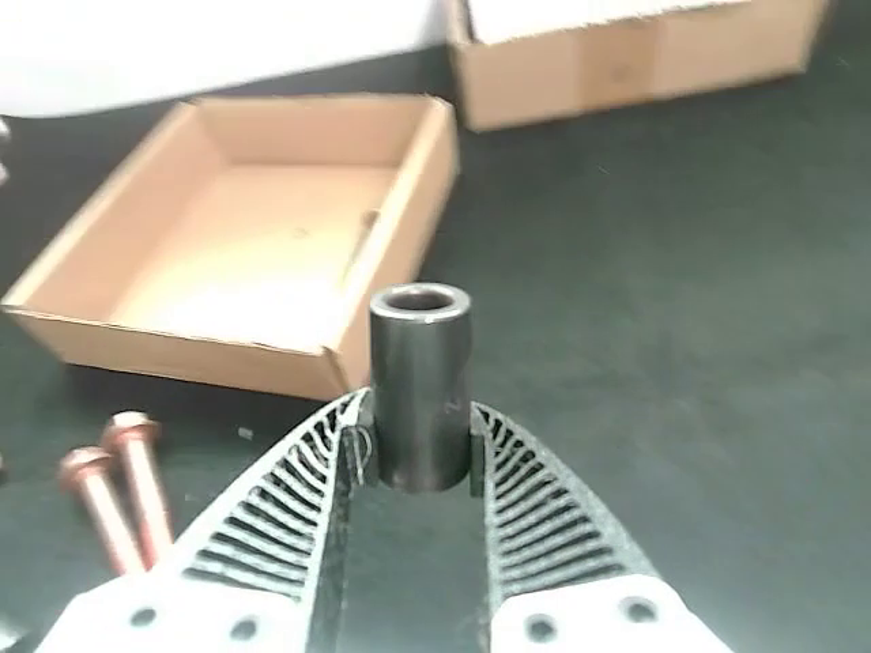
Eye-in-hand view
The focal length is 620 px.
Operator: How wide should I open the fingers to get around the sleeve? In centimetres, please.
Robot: Around 1.8 centimeters across.
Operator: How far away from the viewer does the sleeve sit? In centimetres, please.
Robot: It's 11.2 centimeters away.
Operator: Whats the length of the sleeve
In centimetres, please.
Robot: Estimated 4.1 centimeters.
